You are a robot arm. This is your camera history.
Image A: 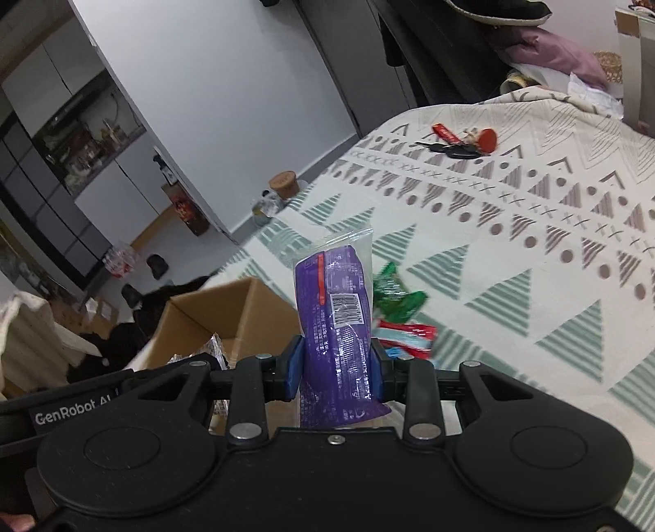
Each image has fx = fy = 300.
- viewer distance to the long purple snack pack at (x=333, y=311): 14.0 centimetres
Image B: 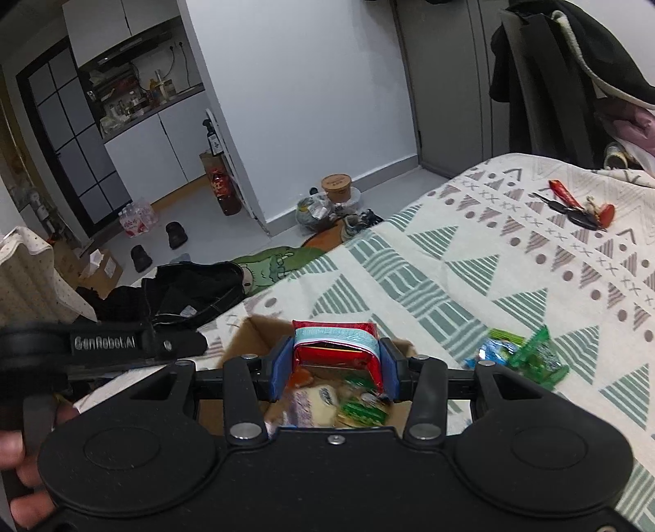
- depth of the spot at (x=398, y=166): 157.1 centimetres
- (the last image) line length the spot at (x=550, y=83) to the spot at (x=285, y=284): 66.0 centimetres
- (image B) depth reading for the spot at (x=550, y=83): 43.2 centimetres
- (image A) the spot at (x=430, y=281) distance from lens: 31.7 centimetres
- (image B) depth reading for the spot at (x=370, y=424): 21.4 centimetres
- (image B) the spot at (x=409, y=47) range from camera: 117.5 centimetres
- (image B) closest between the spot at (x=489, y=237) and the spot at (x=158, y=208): the spot at (x=489, y=237)
